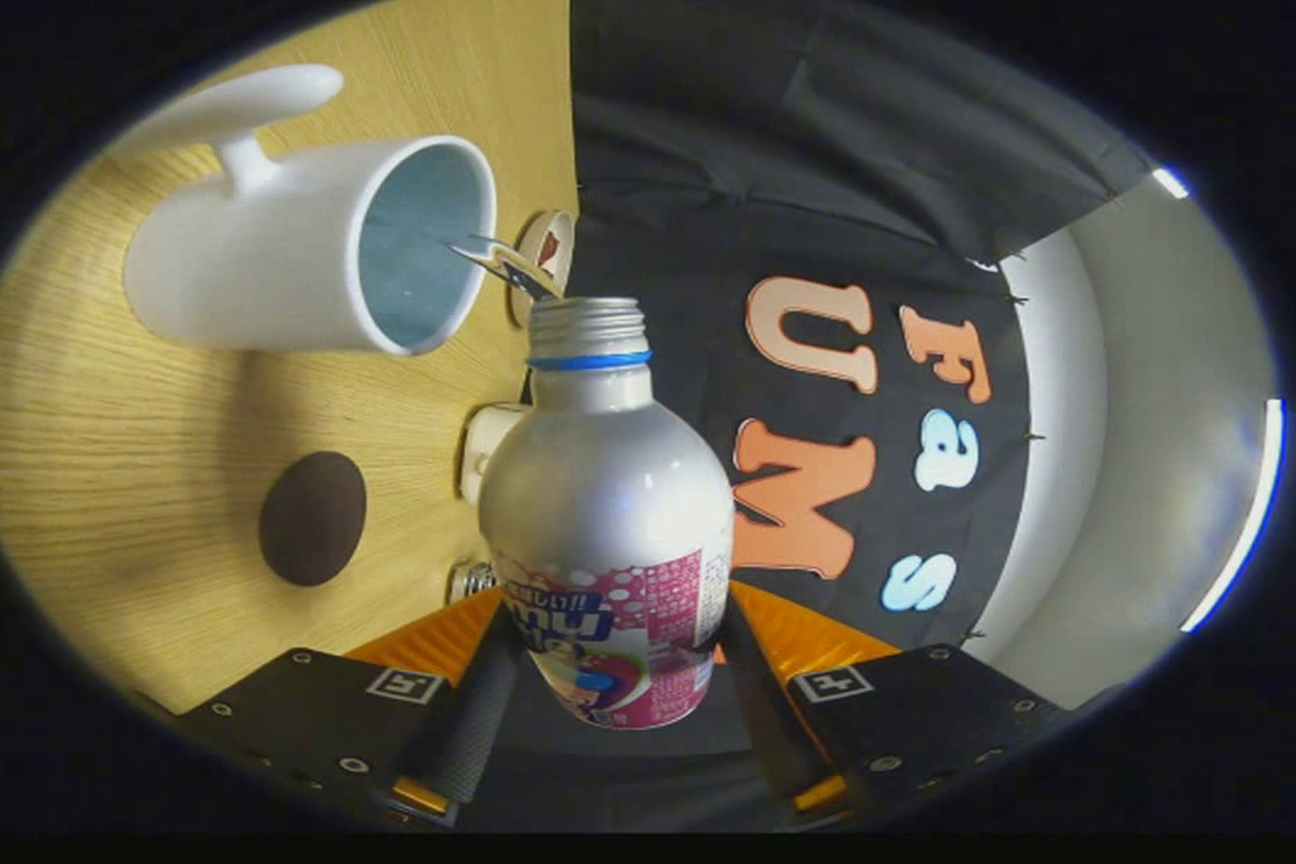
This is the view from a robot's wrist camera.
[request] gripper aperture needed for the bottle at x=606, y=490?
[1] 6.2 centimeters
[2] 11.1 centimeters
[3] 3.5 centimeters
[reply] 1
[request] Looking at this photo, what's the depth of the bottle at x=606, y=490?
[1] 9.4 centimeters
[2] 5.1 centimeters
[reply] 1
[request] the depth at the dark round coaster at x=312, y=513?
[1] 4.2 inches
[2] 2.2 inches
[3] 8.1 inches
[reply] 3
